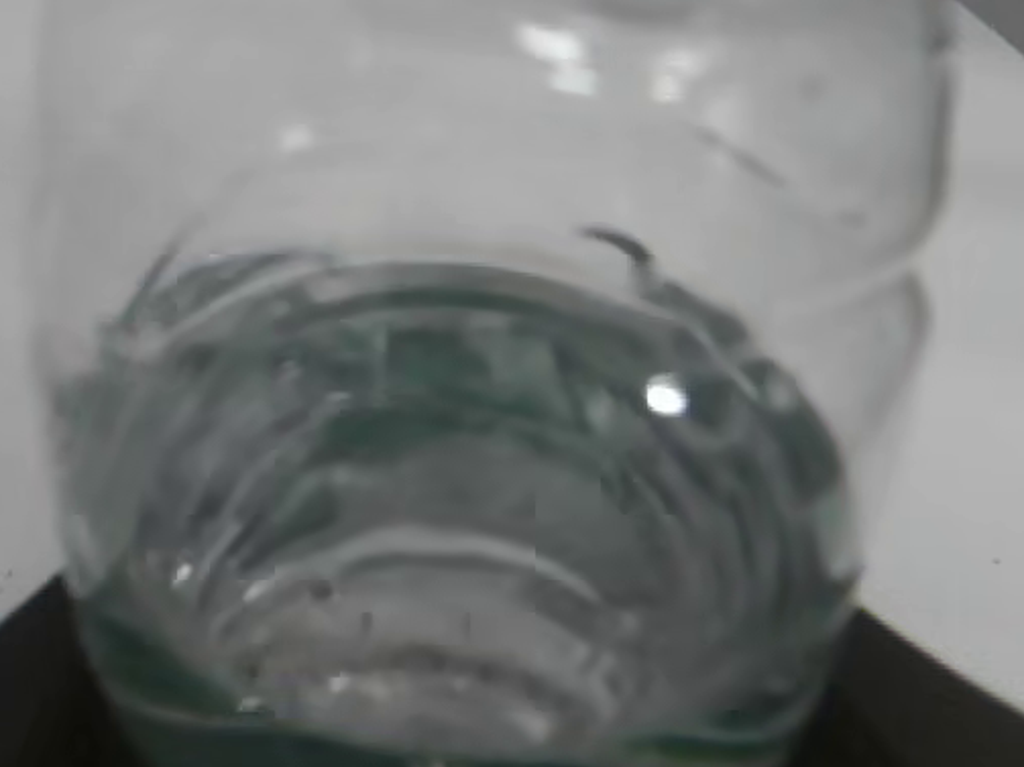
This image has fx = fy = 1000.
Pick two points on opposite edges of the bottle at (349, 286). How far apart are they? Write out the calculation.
Physical span: about 24.1 cm
Opposite edges: (35, 286), (917, 286)
Span in pixels = 917 - 35 = 882 px
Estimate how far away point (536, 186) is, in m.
0.327
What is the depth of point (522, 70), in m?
0.415
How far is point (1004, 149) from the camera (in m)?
0.377
